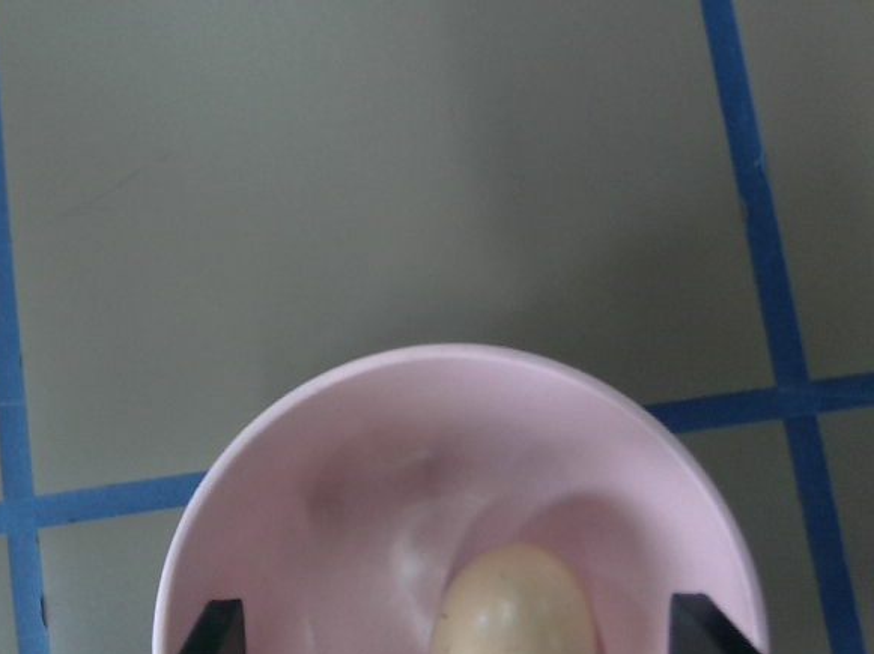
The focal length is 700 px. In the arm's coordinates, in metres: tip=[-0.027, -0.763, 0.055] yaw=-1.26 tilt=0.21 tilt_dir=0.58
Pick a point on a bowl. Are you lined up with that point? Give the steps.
Bowl: pixel (364, 453)
Spot straight below the gripper: (448, 586)
Error right in the image ~ -0.022 m
Error up in the image ~ 0.036 m
Image right, in the arm's axes = (cos(yaw), sin(yaw)) = (cos(-1.26), sin(-1.26)) = (0.306, -0.952)
Image up, in the arm's axes = (-sin(yaw), cos(yaw)) = (0.952, 0.306)
Move = error right * image right + error up * image up = -0.022 * (0.306, -0.952) + 0.036 * (0.952, 0.306) = (0.028, 0.032) m
Goal = tip + move = (-0.027, -0.763) + (0.028, 0.032) = (0.001, -0.731) m
Distance to move = sqrt(0.028**2 + 0.032**2) = 0.043 m
Lined up (within 0.02 m)? 0.043 >= 0.02, so no
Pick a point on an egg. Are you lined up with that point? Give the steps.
Egg: pixel (513, 639)
Spot straight below the gripper: (448, 586)
Error right in the image ~ 0.016 m
Error up in the image ~ -0.012 m
Image right, in the arm's axes = (cos(yaw), sin(yaw)) = (cos(-1.26), sin(-1.26)) = (0.306, -0.952)
Image up, in the arm's axes = (-sin(yaw), cos(yaw)) = (0.952, 0.306)
Move = error right * image right + error up * image up = 0.016 * (0.306, -0.952) + (-0.012) * (0.952, 0.306) = (-0.007, -0.019) m
Goal = tip + move = (-0.027, -0.763) + (-0.007, -0.019) = (-0.034, -0.782) m
Distance to move = sqrt((-0.007)**2 + (-0.019)**2) = 0.02025 m
Lined up (within 0.02 m)? 0.02025 >= 0.02, so no
